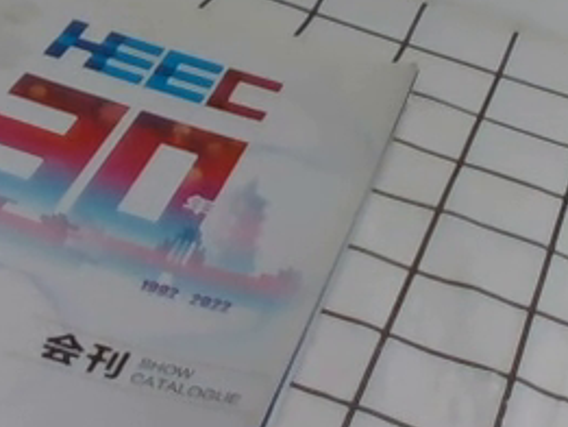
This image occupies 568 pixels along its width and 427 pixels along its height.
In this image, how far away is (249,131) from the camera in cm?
53.8

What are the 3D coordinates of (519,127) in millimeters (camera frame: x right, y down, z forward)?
(103, -38, 575)

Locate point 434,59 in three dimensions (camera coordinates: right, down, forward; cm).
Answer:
(6.9, -7.0, 60.2)

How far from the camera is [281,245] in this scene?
493mm

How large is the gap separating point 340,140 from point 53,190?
0.125 m

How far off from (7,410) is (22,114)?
148 millimetres

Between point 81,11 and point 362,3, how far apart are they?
0.135m

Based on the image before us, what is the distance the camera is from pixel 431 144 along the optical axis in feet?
1.825

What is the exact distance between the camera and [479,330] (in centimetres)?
48.0

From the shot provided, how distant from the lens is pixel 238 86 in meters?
0.560

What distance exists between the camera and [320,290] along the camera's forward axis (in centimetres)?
48.0

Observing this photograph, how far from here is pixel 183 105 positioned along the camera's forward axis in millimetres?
542

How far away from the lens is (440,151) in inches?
21.80

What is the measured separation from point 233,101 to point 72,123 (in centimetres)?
7.0

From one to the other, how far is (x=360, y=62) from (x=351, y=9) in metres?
0.044

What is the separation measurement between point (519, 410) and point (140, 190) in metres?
0.161

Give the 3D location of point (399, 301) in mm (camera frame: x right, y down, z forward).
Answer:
(42, 32, 484)

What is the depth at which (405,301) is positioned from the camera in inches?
19.05
